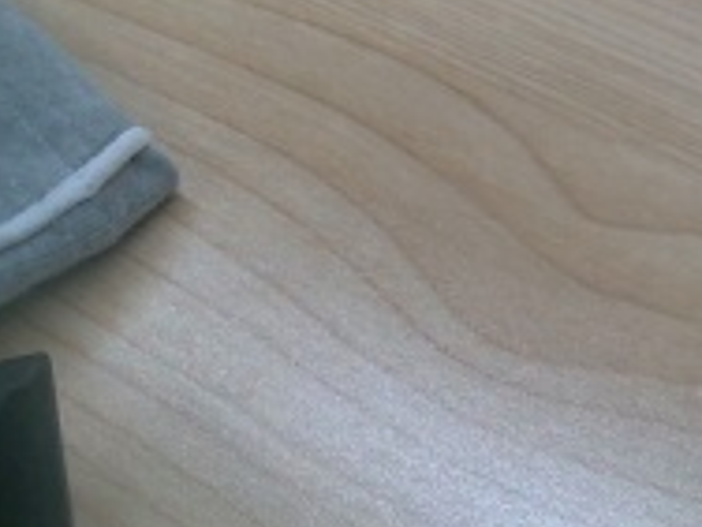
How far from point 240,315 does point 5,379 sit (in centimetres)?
3.6

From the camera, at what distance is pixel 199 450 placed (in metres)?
0.10

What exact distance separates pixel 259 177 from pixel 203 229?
0.01 metres

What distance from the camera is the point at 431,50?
133 mm

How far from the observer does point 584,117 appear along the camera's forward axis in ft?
0.41

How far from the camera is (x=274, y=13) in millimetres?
139

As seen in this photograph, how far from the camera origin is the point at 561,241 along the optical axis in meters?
0.11

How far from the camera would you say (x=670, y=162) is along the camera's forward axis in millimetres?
120

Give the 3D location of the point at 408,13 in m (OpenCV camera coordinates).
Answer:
(0.010, -0.041, 0.138)

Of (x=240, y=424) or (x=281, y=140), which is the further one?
(x=281, y=140)

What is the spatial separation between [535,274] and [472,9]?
0.05 meters

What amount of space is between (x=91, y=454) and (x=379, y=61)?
0.07m

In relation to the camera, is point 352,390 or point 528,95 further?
point 528,95

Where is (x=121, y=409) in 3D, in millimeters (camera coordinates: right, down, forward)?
(-29, 19, 103)

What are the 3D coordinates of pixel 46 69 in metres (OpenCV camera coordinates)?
(-0.041, -0.026, 0.115)

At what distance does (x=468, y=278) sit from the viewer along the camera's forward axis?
0.11m

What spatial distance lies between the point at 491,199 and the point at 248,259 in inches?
1.40

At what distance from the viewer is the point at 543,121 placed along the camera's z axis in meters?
0.12

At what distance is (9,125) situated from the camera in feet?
0.36
